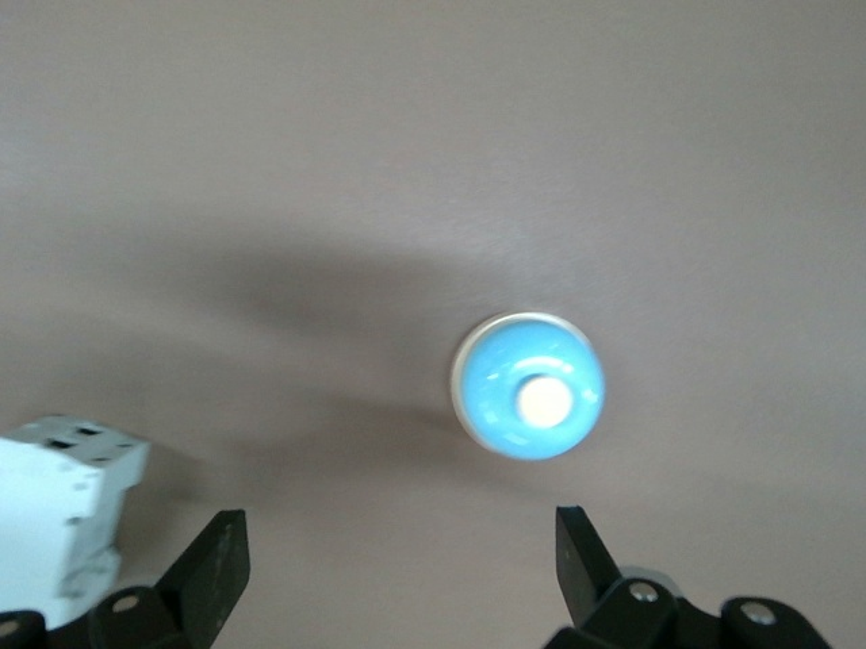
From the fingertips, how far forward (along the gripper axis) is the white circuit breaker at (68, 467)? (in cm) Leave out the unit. 3.9
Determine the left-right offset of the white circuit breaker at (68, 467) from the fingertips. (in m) 0.131 left
